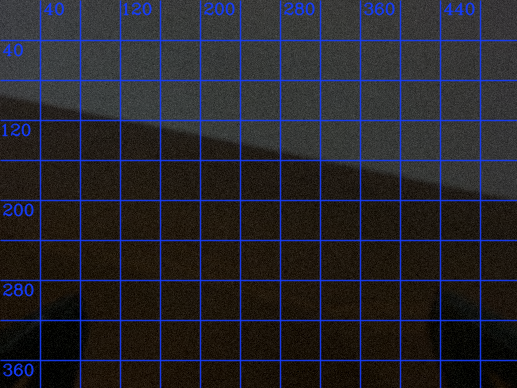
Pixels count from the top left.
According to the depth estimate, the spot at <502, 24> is 18.7 inches from the camera.
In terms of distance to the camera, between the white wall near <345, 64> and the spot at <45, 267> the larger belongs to the white wall near <345, 64>.
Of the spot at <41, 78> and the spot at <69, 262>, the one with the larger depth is the spot at <41, 78>.
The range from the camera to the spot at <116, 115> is 24.8 inches.
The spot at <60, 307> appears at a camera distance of 3.4 inches.
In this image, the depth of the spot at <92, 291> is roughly 11.8 inches.
